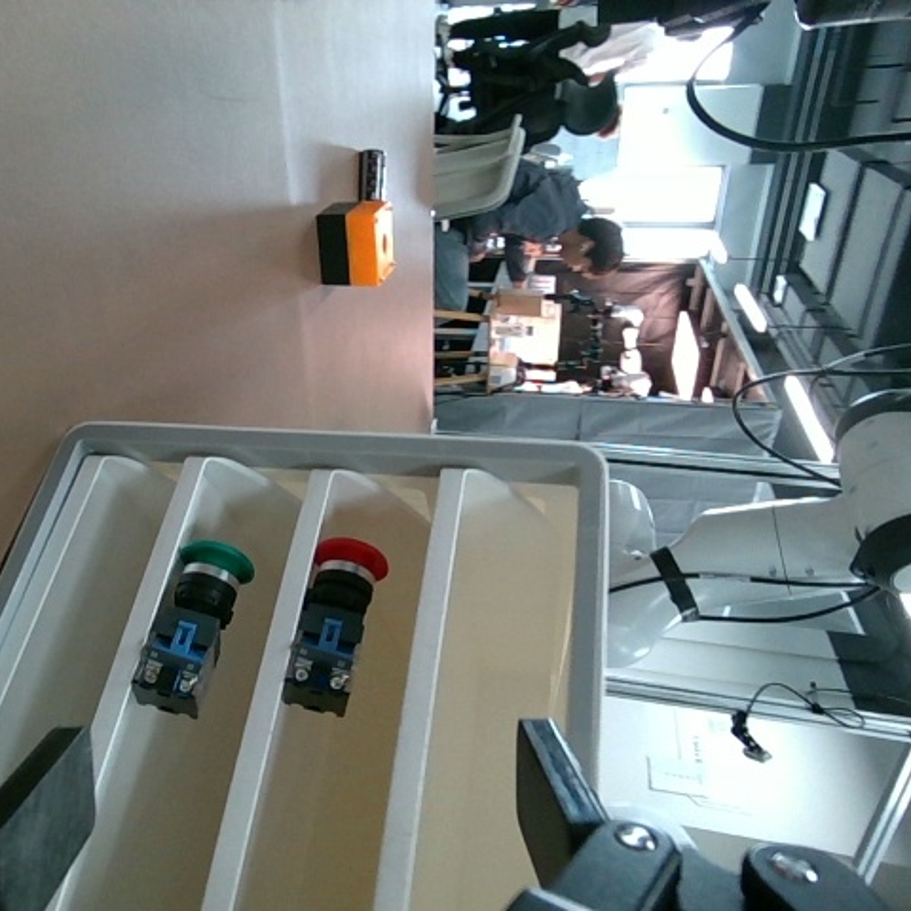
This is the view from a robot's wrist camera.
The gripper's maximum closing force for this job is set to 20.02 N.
Query: depth from camera for the green-capped button located at (198, 623)
[centimeters] Round it. Answer in JSON.
Result: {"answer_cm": 34}
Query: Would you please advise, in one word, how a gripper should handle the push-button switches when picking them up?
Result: Gently
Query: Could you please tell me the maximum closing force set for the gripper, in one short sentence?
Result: The maximum closing force is set to 20.02 N.
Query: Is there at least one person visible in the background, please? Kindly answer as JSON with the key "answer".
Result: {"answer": "yes"}
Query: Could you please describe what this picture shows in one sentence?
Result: A robot gripper's camera looks over a table in a workshop, with a divided grey tray holding two push-button switches and an orange and black box nearby, while people and robot arms appear in the background.
Query: Relative to my gripper, is the green-capped button located at (198, 623) on the left or the right? Answer in JSON.
Result: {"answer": "left"}
